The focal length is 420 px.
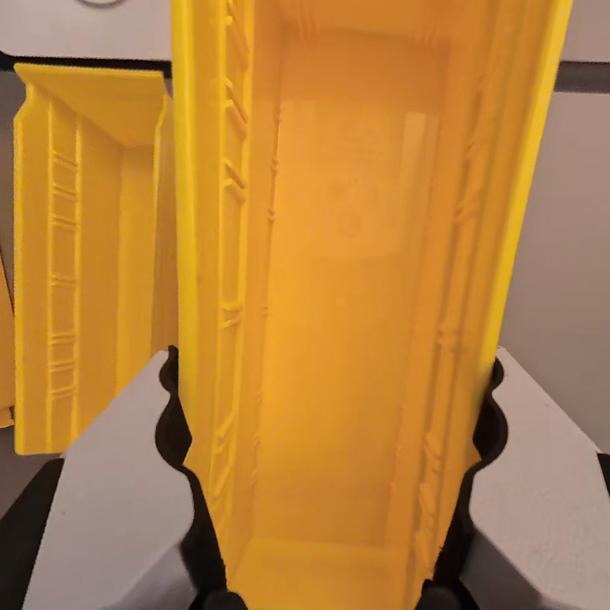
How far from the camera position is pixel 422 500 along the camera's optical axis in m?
0.16

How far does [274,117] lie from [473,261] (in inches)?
4.54

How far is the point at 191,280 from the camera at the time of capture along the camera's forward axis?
0.12 metres

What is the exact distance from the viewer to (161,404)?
3.95 inches

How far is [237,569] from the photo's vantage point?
188mm

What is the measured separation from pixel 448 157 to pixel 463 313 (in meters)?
0.08

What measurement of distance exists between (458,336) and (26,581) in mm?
126

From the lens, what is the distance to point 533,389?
9.8 centimetres

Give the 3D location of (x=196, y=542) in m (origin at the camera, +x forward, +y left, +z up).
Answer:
(0.066, 0.018, -0.040)

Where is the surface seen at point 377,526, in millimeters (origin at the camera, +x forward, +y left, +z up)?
(211, -41, -124)

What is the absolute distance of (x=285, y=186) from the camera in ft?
0.69

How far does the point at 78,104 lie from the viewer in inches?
14.37

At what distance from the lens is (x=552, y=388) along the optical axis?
13.94 inches

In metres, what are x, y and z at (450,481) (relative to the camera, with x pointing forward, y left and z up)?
(0.132, -0.051, -0.061)

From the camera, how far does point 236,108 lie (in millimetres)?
153
